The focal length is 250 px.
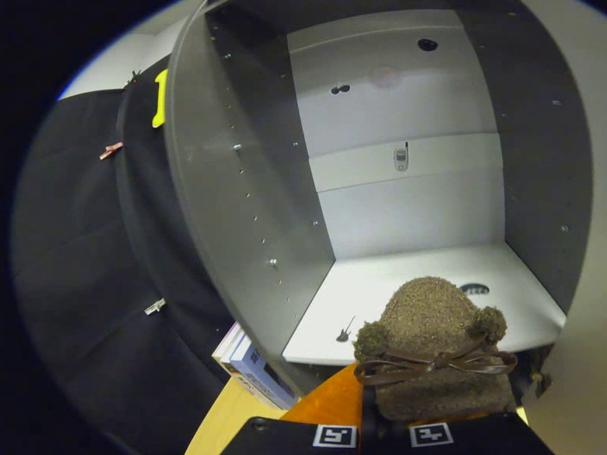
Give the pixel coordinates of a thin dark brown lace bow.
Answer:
[436,365]

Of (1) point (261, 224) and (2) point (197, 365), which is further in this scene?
(2) point (197, 365)

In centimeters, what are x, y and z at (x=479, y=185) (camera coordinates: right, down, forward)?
(29.5, -9.3, 35.9)

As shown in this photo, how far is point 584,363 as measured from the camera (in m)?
0.081

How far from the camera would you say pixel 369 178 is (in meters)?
0.432

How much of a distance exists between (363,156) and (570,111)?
0.336 metres

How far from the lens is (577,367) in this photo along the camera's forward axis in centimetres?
9.0

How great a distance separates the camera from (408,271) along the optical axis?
0.382 m

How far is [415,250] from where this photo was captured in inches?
17.73

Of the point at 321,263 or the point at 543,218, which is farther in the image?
the point at 321,263

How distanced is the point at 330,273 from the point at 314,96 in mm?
375

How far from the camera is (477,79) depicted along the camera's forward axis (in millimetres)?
290

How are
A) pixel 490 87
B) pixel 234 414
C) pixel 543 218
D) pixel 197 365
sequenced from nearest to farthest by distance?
pixel 543 218 → pixel 490 87 → pixel 234 414 → pixel 197 365

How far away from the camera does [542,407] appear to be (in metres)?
0.123

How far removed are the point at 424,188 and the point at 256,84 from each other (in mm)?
339

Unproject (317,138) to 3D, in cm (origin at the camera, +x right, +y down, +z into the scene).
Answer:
(1.6, -18.4, 43.7)

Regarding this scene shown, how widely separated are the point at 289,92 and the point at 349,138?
0.489 feet

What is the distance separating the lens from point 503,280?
0.267 metres
